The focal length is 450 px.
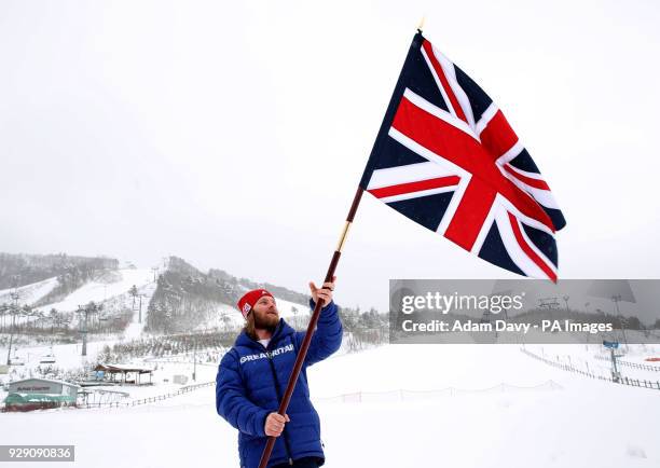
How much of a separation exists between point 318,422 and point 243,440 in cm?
56

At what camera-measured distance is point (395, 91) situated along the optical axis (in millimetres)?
3635

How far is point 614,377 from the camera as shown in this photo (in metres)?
30.5

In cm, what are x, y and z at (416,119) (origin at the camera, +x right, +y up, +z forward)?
(74, 98, 379)

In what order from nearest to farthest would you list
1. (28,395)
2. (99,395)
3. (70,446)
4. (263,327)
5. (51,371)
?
(263,327), (70,446), (28,395), (99,395), (51,371)

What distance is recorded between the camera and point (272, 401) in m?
3.16

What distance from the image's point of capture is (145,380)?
66.1 m

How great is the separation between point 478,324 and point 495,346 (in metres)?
9.63

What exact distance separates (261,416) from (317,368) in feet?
173

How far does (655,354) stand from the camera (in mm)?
61281

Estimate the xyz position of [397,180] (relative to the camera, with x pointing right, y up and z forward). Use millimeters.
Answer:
(558, 442, 3686)

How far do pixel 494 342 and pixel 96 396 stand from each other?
192 ft

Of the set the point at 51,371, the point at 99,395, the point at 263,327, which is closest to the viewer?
the point at 263,327

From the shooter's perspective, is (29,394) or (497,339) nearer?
(29,394)

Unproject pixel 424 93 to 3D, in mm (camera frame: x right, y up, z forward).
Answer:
(809, 1207, 3818)

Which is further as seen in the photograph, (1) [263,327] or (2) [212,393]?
(2) [212,393]

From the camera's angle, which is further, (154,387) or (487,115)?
(154,387)

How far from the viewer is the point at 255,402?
10.5 feet

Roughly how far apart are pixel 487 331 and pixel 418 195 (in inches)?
3192

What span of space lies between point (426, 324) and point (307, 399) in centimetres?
7997

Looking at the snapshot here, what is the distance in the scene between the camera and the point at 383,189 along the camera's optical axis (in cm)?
361

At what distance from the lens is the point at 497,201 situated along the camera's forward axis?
4.02 m

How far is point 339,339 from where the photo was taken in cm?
365
